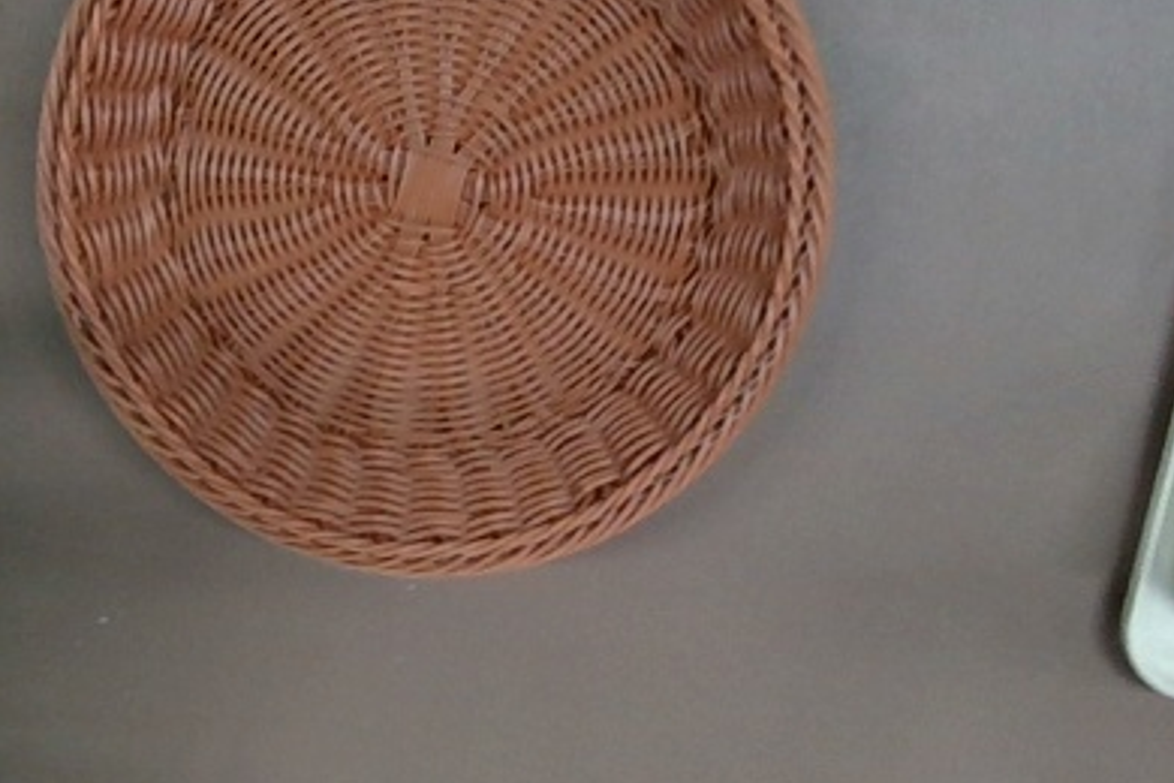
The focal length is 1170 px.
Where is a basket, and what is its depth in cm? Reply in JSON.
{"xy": [434, 170], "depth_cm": 47.1}
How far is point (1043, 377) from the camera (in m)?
0.489
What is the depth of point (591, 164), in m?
0.467
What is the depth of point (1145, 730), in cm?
51.7
